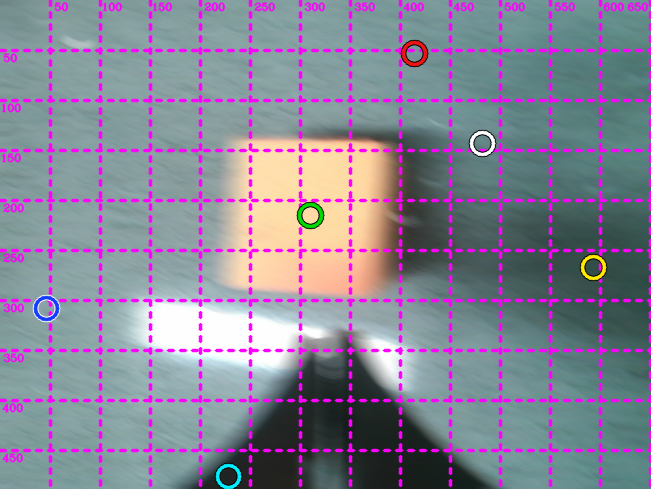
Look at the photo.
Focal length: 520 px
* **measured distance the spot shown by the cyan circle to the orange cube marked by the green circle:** 14.1 cm
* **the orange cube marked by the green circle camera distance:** 20.1 cm
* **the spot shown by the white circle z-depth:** 24.8 cm
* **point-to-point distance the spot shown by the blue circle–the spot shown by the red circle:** 23.9 cm
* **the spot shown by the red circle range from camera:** 25.5 cm
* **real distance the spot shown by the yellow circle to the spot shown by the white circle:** 7.5 cm
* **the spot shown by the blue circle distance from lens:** 29.4 cm
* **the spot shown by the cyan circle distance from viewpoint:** 6.6 cm
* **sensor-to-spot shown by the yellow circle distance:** 23.9 cm
